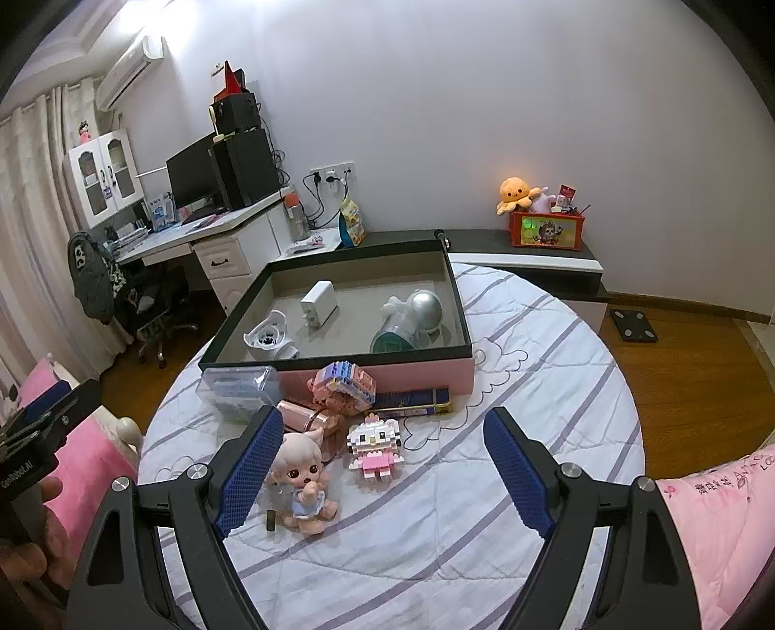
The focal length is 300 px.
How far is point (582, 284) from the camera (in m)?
1.029
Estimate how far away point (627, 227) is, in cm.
108.5
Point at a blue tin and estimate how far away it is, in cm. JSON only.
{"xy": [412, 402], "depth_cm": 26.1}
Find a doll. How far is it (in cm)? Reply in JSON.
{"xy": [303, 478], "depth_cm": 18.7}
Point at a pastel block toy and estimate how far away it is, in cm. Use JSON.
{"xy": [347, 383], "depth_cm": 23.7}
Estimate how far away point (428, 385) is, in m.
0.266
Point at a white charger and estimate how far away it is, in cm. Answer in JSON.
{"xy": [318, 300], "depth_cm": 37.4}
